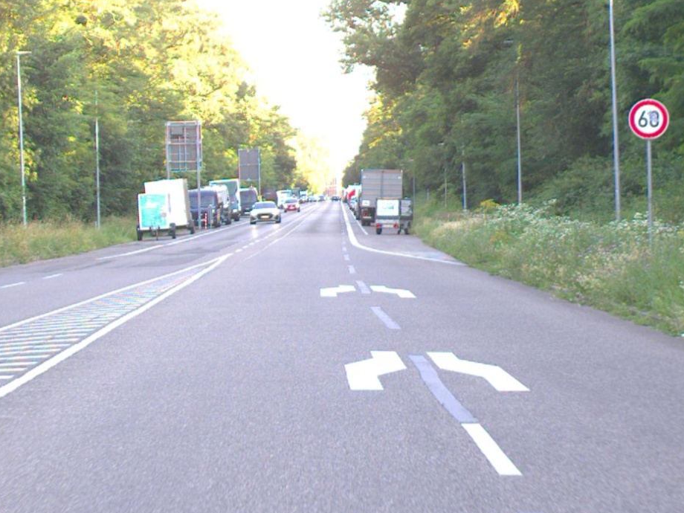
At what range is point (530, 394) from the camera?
68.3 ft

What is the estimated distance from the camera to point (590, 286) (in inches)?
1659

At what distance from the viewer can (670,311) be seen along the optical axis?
32.5 metres

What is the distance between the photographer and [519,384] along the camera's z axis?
22.1 meters

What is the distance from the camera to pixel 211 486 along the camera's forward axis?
46.7 ft

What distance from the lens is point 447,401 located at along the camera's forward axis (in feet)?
66.0

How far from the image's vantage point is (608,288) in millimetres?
39508

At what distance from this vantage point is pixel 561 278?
44.7m

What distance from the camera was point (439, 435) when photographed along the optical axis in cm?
1713
